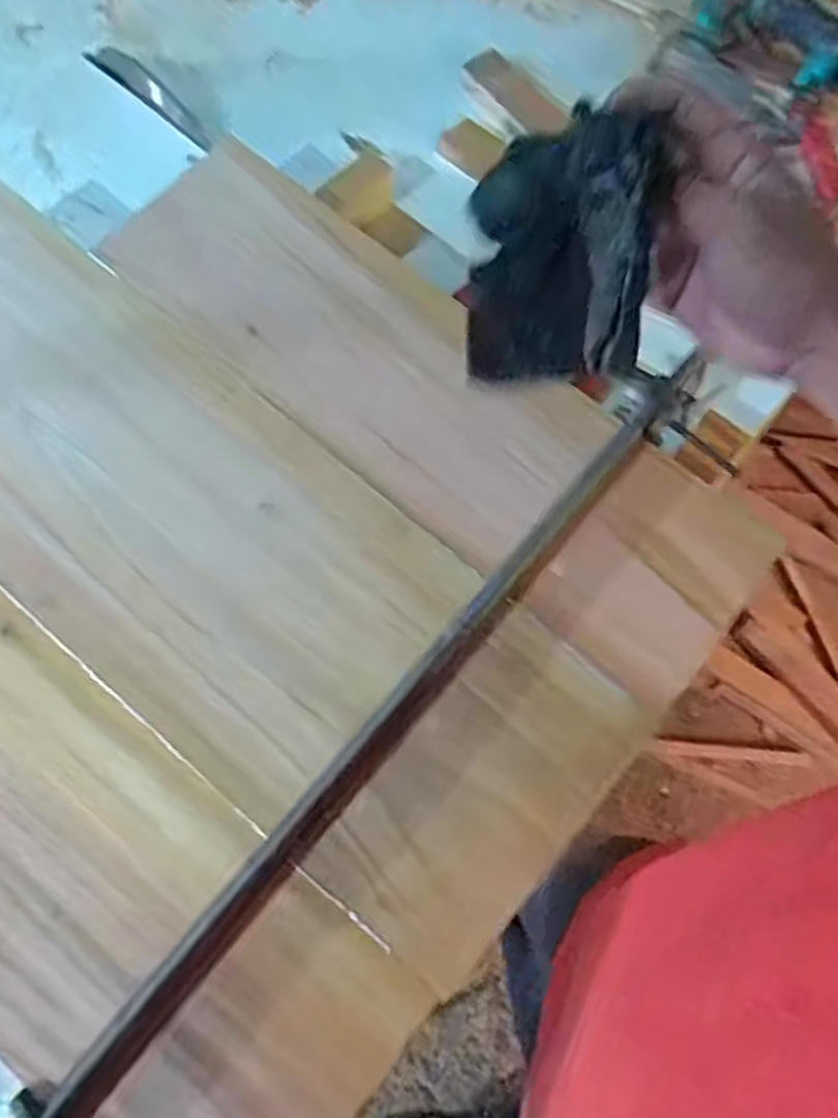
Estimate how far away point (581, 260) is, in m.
0.334
